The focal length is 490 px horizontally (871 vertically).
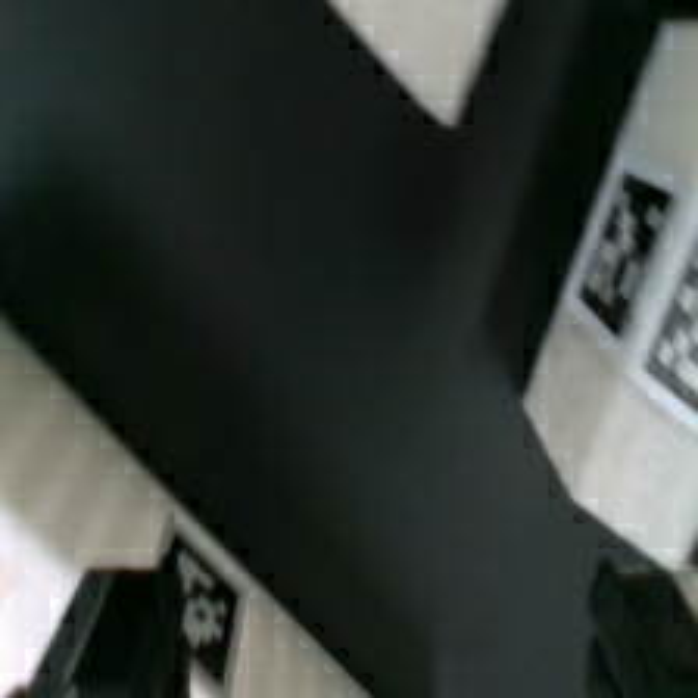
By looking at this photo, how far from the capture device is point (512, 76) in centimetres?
12.1

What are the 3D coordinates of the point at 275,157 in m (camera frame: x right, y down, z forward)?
(-0.020, -0.026, 0.123)

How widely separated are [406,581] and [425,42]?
9.1 cm

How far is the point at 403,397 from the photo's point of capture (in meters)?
0.136

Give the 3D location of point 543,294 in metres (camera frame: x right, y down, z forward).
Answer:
(0.051, -0.007, 0.133)

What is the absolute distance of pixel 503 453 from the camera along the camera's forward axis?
0.141m

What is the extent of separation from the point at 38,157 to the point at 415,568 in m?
0.117

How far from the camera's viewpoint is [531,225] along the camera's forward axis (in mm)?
129

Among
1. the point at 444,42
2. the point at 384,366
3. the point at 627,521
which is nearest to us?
the point at 444,42

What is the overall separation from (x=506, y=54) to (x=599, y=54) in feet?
0.076

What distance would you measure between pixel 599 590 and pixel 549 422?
0.046 m

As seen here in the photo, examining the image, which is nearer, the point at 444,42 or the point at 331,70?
the point at 444,42

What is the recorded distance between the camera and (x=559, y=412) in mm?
122

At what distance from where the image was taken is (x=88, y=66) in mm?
117

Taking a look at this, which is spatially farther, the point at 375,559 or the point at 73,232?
the point at 375,559

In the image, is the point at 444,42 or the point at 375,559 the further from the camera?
the point at 375,559

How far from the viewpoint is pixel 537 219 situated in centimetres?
12.9

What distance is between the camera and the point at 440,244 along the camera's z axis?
129mm

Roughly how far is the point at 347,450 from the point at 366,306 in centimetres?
2.4

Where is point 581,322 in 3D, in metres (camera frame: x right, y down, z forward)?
(0.056, -0.003, 0.123)

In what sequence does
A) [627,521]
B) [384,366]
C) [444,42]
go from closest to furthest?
1. [444,42]
2. [627,521]
3. [384,366]

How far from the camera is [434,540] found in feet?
0.477

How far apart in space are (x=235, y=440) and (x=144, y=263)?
0.035 metres
